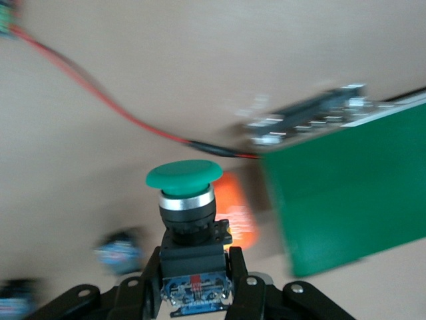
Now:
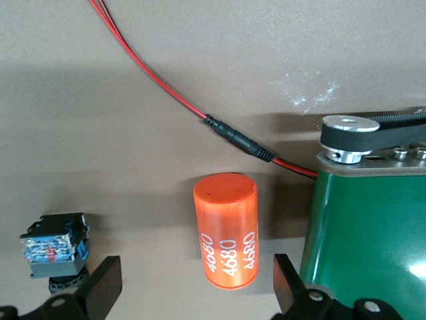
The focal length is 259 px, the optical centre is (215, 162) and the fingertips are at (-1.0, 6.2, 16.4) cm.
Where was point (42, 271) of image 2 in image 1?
[111, 269]
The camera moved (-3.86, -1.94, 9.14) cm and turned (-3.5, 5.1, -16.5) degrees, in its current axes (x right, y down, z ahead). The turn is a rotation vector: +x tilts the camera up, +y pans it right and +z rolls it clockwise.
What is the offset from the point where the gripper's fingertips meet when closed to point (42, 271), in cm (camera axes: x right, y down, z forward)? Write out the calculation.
Match in image 1: (111, 269)
Lens distortion: small
With the camera's turn undone = (111, 269) rotated by (3.5, -5.1, 16.5) degrees = (61, 218)
Parallax in y = 218 - 271 = -53 px
Pixels from centre = 218 - 162 = 56 px
Depth = (focal length × move down - pixels from centre × move ahead) / parallax = (259 × (-1.94) - 56 × 9.14) / (-53) = (-502.46 - 511.84) / (-53) = -1014.3 / (-53) = 19.1 cm
Right of the camera ≈ -12.9 cm
Down from the camera ≈ 8.1 cm
From the fingertips = (right, down, depth) - fingertips = (-12.9, 8.1, 19.1) - (-1.0, 6.2, 16.4) = (-11.9, 1.9, 2.7) cm
Is that point where the fingertips would close? no
